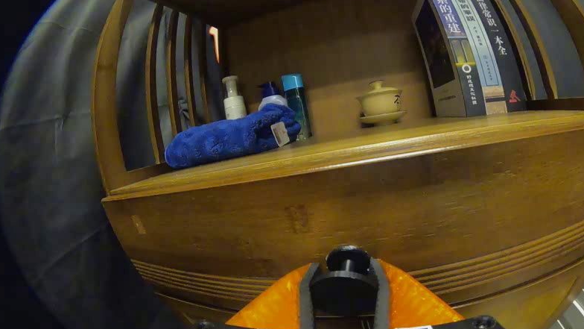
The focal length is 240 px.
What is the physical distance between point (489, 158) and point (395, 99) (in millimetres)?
396

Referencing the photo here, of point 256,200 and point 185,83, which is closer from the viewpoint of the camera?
point 256,200

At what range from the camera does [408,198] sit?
11.7 centimetres

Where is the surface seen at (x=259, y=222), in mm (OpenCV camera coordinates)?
(-21, 41, 149)

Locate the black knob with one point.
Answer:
(346, 259)

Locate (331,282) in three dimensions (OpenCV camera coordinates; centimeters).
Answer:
(1.7, 7.0, 11.1)

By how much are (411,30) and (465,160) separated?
605mm

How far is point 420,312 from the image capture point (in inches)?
2.81

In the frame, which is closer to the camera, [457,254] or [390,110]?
[457,254]

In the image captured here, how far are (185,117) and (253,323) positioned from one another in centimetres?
50.2

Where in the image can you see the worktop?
[369,151]

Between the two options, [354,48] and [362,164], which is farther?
[354,48]

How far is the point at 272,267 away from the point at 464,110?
281mm

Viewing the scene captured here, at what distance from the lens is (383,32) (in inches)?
20.68

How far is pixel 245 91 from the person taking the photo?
0.688m

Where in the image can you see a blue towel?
[231, 137]

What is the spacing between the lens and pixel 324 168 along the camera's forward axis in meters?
0.127

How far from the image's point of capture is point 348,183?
0.125 metres

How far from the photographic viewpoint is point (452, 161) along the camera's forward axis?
10.5 centimetres

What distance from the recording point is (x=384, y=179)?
118 millimetres
